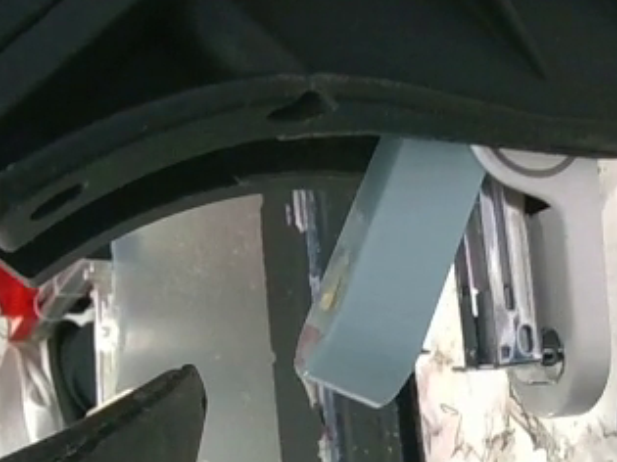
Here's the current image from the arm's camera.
Find the distance between pixel <341, 265> and the camera.
[A] 13 cm
[B] 19 cm
A
Find the distance between pixel <441, 0> and the camera.
[A] 1 cm
[B] 3 cm
[C] 12 cm
[D] 6 cm
C
Find the distance between pixel <549, 14> and the camera.
[A] 6 cm
[B] 27 cm
[C] 13 cm
C
